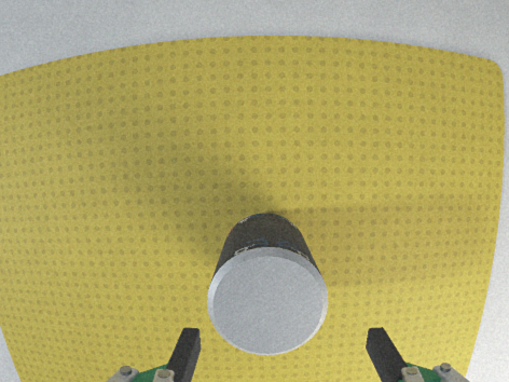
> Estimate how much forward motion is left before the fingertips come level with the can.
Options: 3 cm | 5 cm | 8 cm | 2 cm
5 cm
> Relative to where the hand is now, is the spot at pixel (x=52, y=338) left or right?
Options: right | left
left
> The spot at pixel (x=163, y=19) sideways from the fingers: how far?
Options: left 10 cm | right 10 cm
left 10 cm
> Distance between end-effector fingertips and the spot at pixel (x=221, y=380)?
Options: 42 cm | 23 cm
23 cm
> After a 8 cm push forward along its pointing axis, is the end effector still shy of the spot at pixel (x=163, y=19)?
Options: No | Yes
Yes
